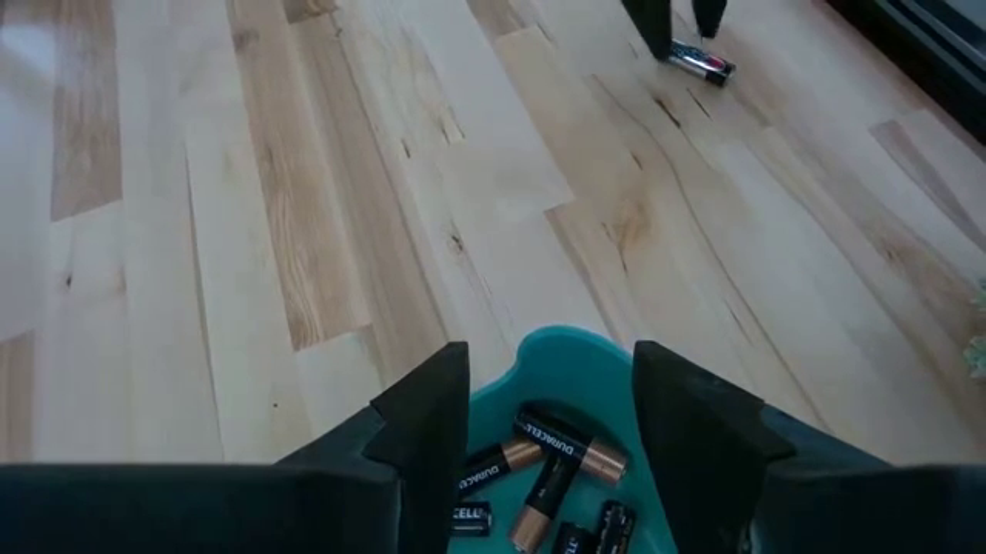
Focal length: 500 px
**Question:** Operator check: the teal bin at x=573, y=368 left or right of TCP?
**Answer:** Easy: right.

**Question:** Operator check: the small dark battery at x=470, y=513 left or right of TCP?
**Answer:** Easy: left.

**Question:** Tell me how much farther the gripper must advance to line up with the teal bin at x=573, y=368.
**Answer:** About 7.0 centimetres, forward only.

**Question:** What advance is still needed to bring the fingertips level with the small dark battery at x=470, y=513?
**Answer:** Close to 6.7 centimetres.

